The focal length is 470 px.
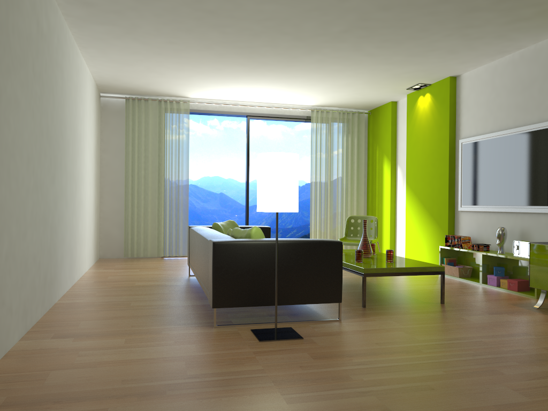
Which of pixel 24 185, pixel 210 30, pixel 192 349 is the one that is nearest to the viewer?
pixel 192 349

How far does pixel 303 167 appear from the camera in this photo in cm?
1447

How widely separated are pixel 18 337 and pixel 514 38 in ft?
17.1

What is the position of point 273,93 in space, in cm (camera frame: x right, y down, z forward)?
(-1, -175, 742)

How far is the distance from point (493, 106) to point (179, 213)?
4.86 meters

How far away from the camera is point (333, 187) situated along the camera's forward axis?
27.8ft

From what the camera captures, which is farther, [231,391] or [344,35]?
[344,35]

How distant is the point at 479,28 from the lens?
4631 mm

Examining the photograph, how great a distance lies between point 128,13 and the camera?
4342mm

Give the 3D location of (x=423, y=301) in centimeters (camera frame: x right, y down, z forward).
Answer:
(141, 90, 449)

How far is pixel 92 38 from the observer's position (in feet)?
16.5

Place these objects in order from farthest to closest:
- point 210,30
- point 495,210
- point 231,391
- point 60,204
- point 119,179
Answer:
point 119,179 → point 495,210 → point 210,30 → point 60,204 → point 231,391

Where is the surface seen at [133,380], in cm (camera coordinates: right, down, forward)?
(-71, 89, 240)

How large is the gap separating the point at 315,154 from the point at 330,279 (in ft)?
16.3

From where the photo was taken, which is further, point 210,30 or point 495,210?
point 495,210

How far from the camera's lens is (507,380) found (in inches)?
96.9

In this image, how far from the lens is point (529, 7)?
4.12 meters

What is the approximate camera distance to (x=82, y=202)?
227 inches

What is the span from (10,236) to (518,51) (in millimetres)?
5297

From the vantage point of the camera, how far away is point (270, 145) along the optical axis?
14.5m

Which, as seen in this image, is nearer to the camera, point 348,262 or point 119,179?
point 348,262

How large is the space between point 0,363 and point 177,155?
544cm

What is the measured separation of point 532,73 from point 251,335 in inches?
163
